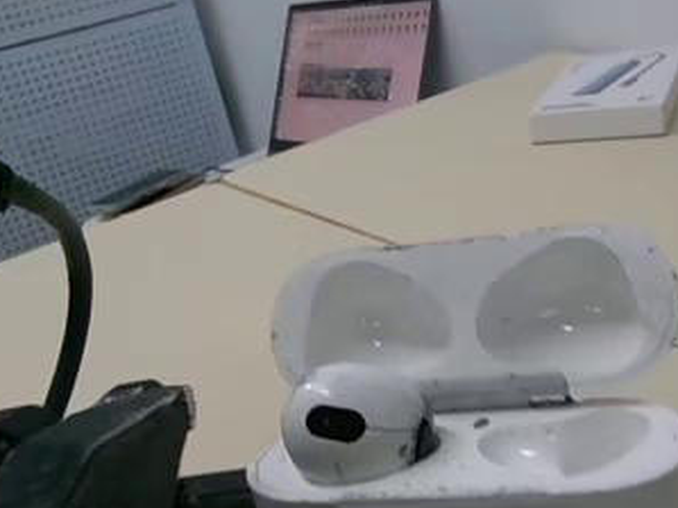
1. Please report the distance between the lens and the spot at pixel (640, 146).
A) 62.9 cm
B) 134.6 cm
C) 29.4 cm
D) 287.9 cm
A)
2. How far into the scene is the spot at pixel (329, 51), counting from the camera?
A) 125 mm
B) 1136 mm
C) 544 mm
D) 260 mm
B)
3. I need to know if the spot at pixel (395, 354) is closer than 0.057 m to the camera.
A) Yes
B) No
B)
